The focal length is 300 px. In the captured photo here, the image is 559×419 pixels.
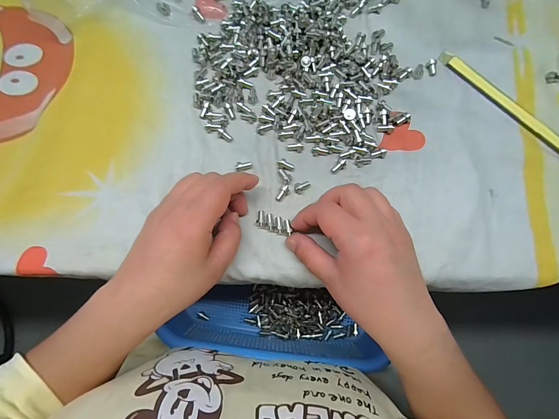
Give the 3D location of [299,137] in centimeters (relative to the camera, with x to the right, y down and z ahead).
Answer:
(2.0, -7.0, 29.2)

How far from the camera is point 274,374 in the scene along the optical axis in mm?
245

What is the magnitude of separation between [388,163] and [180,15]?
0.876ft

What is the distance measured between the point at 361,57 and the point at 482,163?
0.519ft

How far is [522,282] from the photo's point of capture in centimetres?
27.2

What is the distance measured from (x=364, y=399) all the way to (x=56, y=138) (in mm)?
358

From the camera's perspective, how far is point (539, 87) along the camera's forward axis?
311 mm

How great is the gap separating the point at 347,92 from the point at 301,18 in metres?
0.092

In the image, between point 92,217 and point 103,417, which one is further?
point 92,217

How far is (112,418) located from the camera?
19.1cm

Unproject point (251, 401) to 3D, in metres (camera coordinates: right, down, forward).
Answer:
(-0.020, 0.136, 0.213)

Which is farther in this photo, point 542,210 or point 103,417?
point 542,210

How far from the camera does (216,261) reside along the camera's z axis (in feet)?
0.755

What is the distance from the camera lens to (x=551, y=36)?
1.059ft

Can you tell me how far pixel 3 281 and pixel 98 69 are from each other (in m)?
1.089

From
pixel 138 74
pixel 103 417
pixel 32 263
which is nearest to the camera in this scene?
pixel 103 417

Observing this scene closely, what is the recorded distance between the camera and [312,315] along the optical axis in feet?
1.275

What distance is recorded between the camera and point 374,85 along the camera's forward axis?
303 millimetres

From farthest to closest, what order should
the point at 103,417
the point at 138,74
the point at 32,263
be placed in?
the point at 138,74
the point at 32,263
the point at 103,417

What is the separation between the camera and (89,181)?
0.282 meters

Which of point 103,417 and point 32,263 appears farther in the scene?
point 32,263

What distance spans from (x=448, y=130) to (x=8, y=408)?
430 mm

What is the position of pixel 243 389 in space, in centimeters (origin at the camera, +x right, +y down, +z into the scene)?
(-2.6, 13.2, 22.2)
